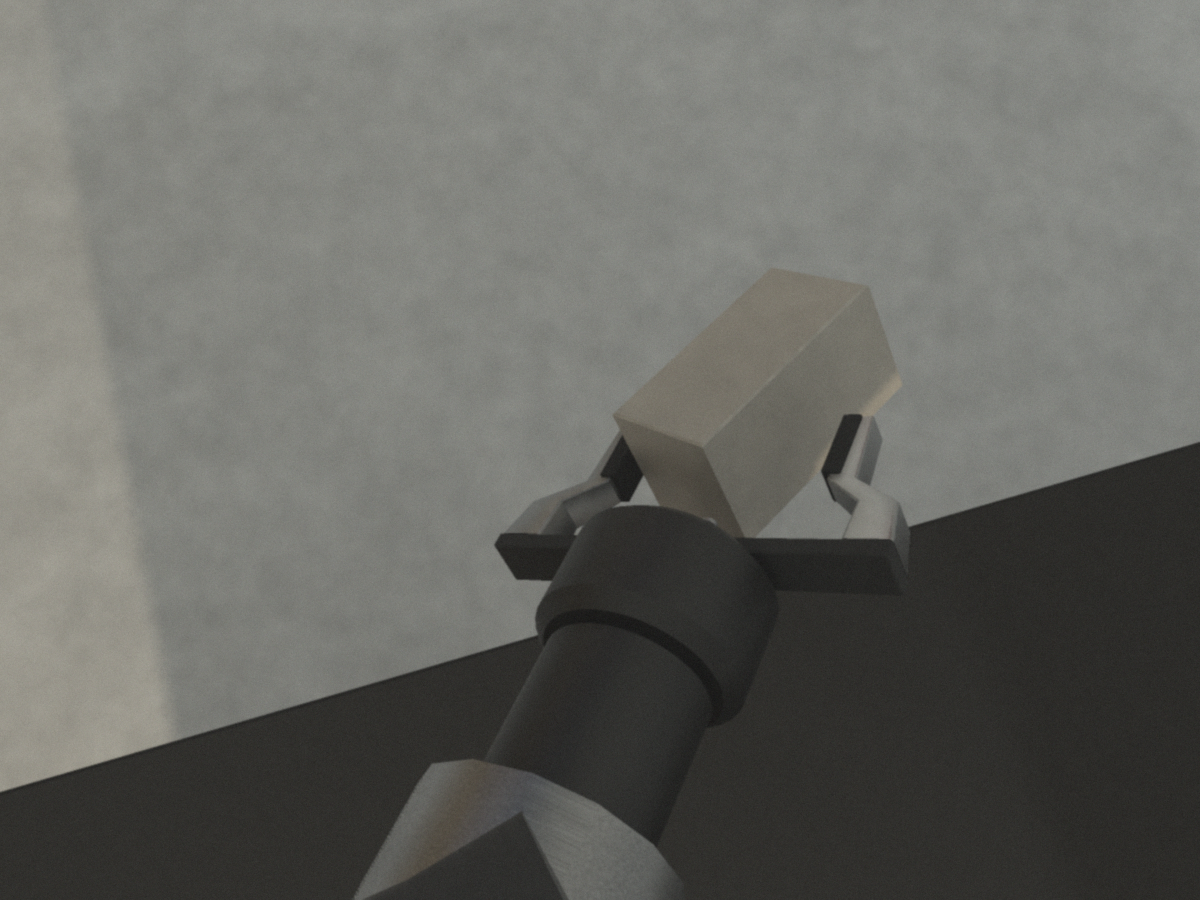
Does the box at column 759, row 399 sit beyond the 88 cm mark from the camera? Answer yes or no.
No.
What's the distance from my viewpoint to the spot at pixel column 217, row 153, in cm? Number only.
131.6
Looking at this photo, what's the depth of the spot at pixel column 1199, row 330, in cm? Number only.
123.7
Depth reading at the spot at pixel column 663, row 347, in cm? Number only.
123.8
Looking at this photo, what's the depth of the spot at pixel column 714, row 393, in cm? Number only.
40.1
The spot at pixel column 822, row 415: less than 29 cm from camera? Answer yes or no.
No.
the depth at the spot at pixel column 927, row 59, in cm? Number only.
134.4
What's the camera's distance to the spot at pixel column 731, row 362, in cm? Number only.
41.0
